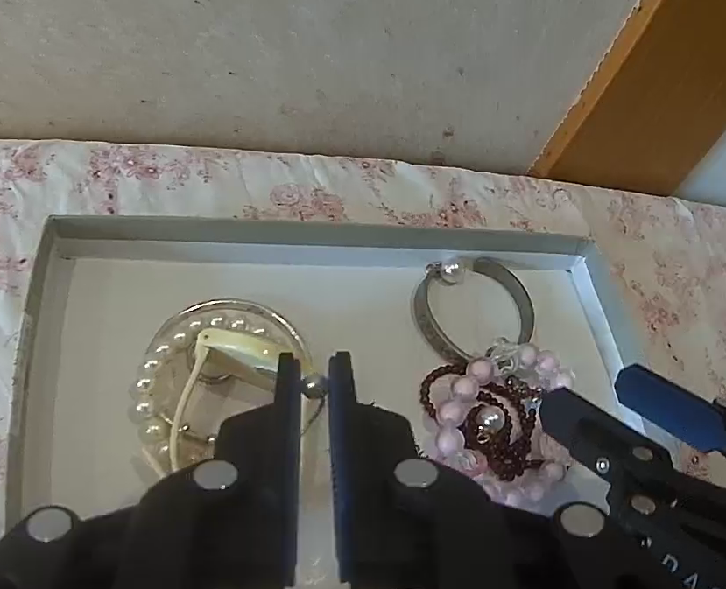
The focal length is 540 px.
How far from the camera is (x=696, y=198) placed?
1.538ft

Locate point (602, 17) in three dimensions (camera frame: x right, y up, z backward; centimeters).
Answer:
(15.3, 16.5, -27.7)

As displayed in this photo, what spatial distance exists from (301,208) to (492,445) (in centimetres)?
15.7

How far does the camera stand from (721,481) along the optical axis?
27.4 cm

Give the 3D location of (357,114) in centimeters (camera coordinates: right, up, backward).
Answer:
(-0.2, 11.0, -31.8)

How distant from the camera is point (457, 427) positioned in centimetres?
23.7

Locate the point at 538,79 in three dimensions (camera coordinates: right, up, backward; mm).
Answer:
(116, 136, -316)

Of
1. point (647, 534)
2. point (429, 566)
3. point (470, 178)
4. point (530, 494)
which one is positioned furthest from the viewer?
point (470, 178)

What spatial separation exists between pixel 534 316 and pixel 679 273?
0.17m

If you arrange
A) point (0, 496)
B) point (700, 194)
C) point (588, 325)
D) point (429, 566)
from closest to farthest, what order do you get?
1. point (429, 566)
2. point (0, 496)
3. point (588, 325)
4. point (700, 194)

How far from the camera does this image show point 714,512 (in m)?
0.11

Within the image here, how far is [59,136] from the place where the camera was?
0.28 metres

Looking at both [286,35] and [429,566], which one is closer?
[429,566]

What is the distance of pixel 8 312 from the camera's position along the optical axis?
8.04 inches

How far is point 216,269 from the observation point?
0.813ft

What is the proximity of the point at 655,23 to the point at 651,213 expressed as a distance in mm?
171

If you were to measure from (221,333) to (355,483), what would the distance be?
119mm

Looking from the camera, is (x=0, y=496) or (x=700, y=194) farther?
(x=700, y=194)

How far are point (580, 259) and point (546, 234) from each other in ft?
0.12

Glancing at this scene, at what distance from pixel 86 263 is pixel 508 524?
0.22m

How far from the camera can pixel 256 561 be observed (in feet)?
0.23

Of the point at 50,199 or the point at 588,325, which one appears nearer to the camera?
the point at 50,199

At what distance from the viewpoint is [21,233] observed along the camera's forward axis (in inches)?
8.86
